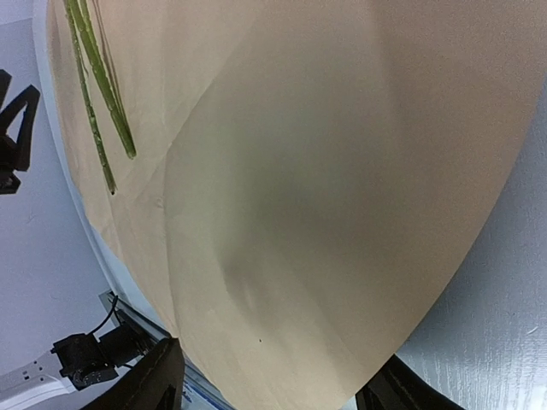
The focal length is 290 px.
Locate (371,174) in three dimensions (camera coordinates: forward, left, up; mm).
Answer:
(71, -26, 8)

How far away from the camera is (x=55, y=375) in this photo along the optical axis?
0.32m

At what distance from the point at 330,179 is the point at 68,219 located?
2.154 feet

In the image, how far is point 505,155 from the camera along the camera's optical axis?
0.05 meters

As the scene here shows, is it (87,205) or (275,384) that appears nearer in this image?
(275,384)

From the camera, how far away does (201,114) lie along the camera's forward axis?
111mm

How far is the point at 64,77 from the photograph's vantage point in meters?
0.28

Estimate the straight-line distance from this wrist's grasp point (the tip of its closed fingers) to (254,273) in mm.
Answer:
39

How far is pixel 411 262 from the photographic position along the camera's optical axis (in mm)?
71

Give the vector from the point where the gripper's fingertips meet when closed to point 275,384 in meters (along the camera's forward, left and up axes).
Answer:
(0.058, -0.003, -0.055)

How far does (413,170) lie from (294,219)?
43 millimetres

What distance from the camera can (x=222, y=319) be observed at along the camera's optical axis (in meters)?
0.17

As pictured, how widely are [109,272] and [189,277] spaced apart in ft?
1.35

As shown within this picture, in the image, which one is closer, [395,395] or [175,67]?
[395,395]

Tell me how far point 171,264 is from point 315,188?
0.15m

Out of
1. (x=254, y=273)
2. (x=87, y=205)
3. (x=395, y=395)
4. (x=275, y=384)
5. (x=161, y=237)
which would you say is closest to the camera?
(x=395, y=395)

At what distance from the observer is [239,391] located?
0.610 ft

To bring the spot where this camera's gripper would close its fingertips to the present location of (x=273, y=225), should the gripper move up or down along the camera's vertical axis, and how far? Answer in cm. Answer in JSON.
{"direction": "up", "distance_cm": 4.4}

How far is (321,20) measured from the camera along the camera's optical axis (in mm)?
63

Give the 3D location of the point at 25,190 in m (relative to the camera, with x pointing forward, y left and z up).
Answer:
(0.490, 0.526, 0.032)

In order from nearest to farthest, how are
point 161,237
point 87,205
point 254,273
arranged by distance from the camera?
1. point 254,273
2. point 161,237
3. point 87,205

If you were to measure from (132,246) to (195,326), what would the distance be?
10.9 centimetres

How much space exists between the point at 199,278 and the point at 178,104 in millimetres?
101

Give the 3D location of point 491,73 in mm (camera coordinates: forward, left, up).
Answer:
(42, -44, 26)

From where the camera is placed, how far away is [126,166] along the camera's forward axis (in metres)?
0.20

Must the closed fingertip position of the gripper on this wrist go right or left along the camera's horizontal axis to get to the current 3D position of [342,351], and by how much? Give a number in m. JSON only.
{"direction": "right", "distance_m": 0.027}

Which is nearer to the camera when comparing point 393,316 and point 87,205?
point 393,316
